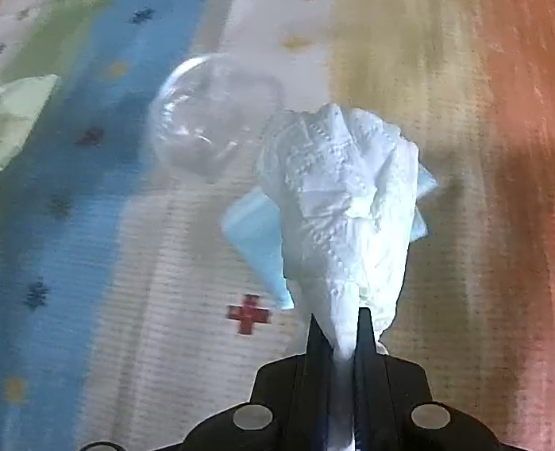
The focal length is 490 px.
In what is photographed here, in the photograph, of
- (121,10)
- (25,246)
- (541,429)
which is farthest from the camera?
(121,10)

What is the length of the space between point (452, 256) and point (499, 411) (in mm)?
75

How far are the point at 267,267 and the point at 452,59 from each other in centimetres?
16.2

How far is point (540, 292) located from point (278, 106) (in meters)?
0.177

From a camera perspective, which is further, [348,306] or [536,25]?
[536,25]

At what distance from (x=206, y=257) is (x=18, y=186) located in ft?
0.579

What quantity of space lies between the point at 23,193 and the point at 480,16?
13.09 inches

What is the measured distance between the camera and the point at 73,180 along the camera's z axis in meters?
0.305

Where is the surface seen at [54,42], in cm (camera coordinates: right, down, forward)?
(-21.1, -16.5, 39.6)

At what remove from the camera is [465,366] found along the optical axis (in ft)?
0.621

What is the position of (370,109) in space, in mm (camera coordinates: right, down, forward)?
(51, -64, 262)

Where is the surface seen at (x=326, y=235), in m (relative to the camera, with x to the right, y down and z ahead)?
(0.011, 0.002, 0.111)

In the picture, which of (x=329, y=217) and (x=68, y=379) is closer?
(x=329, y=217)

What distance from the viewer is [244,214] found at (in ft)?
0.810

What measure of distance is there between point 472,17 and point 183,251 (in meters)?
0.225

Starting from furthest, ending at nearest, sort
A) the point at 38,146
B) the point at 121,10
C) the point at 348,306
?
the point at 121,10, the point at 38,146, the point at 348,306

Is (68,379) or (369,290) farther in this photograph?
(68,379)

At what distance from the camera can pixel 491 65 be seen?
0.253 m

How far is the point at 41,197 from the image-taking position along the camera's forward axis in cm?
30.8

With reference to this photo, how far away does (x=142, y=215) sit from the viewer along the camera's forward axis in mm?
273

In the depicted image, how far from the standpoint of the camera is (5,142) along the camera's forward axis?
197 millimetres

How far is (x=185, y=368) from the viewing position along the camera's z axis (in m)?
0.223

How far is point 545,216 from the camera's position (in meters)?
0.209
